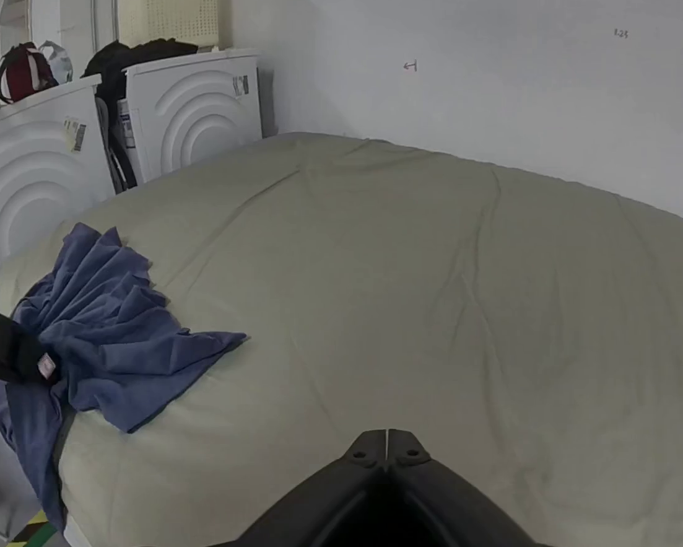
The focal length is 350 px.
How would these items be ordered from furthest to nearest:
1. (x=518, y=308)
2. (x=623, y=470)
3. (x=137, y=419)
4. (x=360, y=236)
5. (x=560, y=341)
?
1. (x=360, y=236)
2. (x=518, y=308)
3. (x=560, y=341)
4. (x=137, y=419)
5. (x=623, y=470)

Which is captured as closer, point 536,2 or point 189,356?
point 189,356

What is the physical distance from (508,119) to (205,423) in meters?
1.086

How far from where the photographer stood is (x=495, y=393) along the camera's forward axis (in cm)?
28.7

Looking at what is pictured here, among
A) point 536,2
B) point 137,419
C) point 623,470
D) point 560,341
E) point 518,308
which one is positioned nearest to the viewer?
point 623,470

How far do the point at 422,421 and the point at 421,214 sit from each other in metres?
0.407

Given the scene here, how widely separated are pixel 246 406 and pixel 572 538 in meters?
0.290

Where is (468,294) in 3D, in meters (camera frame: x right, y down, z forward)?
(0.154, 0.025, 0.407)

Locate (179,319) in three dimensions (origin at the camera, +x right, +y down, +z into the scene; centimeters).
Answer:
(-19.8, 5.3, 40.0)

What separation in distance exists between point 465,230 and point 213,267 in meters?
0.398

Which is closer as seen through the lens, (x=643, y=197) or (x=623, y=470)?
(x=623, y=470)

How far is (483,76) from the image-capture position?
910 millimetres

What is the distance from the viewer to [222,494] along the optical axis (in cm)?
22.7

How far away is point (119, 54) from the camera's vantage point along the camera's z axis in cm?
84.7

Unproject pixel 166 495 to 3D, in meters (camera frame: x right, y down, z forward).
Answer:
(-0.145, 0.172, 0.223)

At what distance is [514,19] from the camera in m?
0.766

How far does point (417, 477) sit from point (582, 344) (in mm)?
348

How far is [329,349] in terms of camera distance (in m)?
0.350

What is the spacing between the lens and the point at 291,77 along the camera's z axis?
4.276ft

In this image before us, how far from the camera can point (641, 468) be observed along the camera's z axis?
0.630 feet

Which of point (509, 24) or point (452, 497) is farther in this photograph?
point (509, 24)

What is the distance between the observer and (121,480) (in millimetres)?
230

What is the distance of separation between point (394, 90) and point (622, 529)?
1.254 meters
